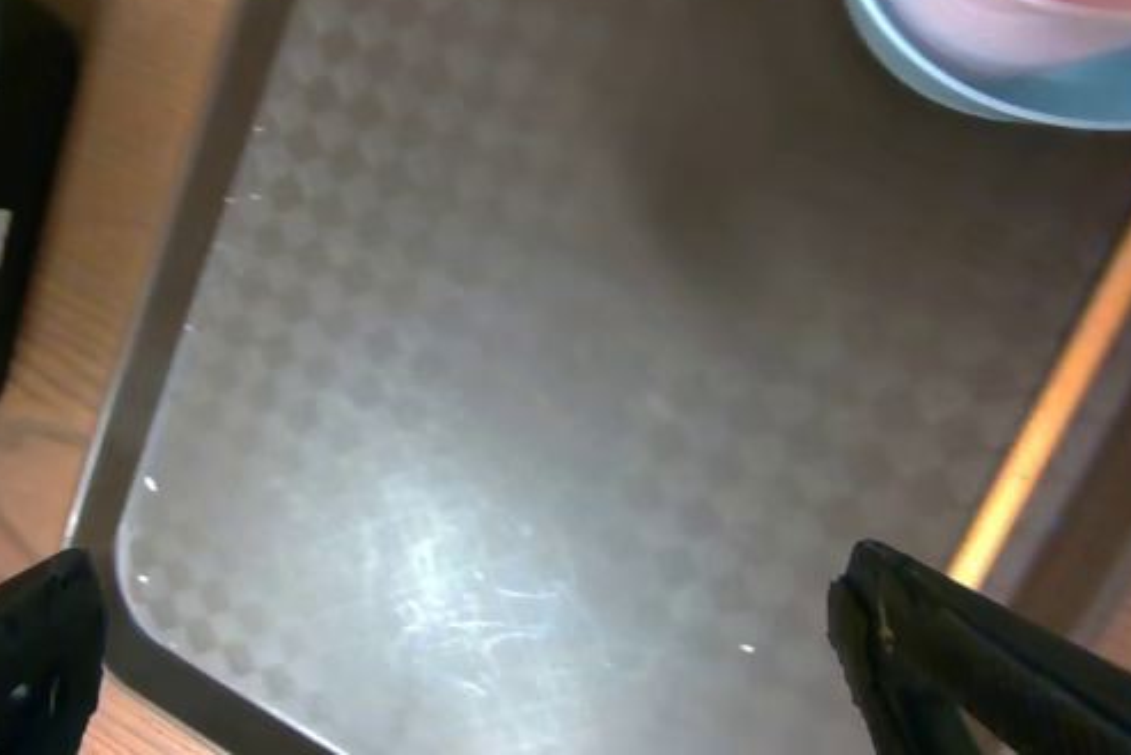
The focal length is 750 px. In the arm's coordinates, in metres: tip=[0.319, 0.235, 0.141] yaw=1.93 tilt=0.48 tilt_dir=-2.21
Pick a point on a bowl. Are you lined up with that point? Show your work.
Bowl: pixel (1122, 90)
Going straight down, the gripper lands at: (584, 435)
Gap right in the picture ≈ 0.117 m
Gap up in the picture ≈ 0.086 m
Picture right, in the arm's axes = (cos(yaw), sin(yaw)) = (cos(1.93), sin(1.93)) = (-0.352, 0.936)
Picture up, in the arm's axes = (-sin(yaw), cos(yaw)) = (-0.936, -0.352)
Move = gap right * picture right + gap up * picture up = 0.117 * (-0.352, 0.936) + 0.086 * (-0.936, -0.352) = (-0.122, 0.079) m
Target = tip + move = (0.319, 0.235) + (-0.122, 0.079) = (0.197, 0.314) m
Distance to move = sqrt((-0.122)^2 + 0.079^2) = 0.145 m
Lined up (within 0.02 m)? 0.145 >= 0.02, so no
